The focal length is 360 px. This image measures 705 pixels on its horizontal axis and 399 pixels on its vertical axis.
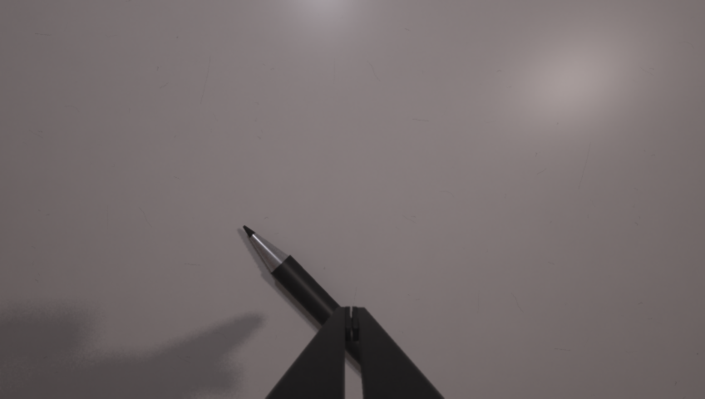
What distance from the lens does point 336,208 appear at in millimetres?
233

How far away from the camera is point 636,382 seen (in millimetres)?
235

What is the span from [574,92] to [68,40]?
322mm

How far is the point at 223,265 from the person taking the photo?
23.6 centimetres

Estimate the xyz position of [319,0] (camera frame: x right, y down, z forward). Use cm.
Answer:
(-2.1, -12.5, 22.8)

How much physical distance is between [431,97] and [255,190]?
12.7 cm

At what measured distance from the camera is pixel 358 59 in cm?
22.9

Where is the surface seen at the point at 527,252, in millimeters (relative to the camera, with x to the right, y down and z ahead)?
(112, 34, 233)

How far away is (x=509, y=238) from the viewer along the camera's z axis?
232 mm

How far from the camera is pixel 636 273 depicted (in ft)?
0.76

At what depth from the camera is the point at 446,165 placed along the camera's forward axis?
231mm

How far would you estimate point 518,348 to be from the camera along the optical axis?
9.26 inches

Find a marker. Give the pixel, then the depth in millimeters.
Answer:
[300, 285], 219 millimeters

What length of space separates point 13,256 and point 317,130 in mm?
215

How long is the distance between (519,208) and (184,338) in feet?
0.77
